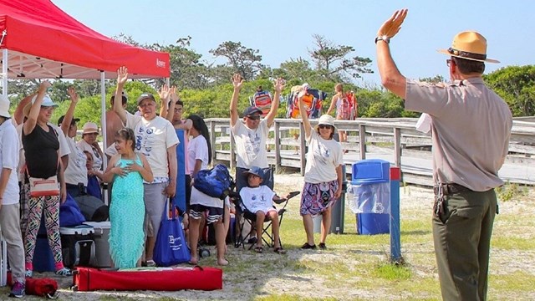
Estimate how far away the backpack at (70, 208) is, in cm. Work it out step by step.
Endpoints: (67, 194), (67, 226)
Real size ≈ 32.7 cm
Apparent size = 226 − 194 = 32 px
Focal length ≈ 840 px
Depth = focal length × real size ÷ apparent size = 840 × 32.7 ÷ 32 = 858.4 cm
